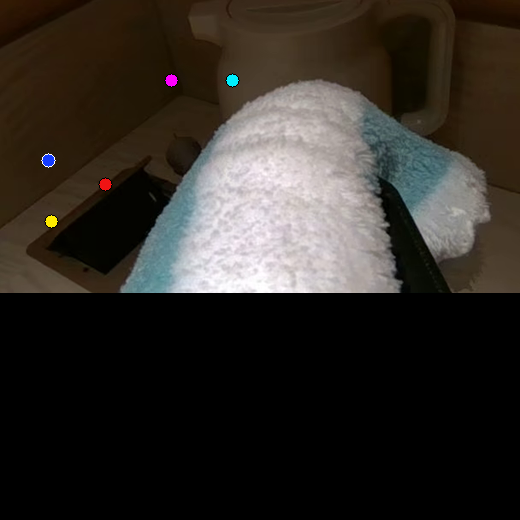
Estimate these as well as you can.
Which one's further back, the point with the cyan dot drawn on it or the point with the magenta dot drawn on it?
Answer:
The point with the magenta dot drawn on it.
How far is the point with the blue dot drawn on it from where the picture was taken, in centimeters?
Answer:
~57.3 cm.
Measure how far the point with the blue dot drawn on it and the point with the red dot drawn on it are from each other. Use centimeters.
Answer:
~8.5 cm.
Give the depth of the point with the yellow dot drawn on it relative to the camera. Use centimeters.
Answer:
~54.1 cm.
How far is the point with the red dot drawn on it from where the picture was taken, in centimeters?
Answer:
~52.8 cm.
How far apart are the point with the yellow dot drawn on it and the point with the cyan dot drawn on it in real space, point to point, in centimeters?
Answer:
~24.9 cm.
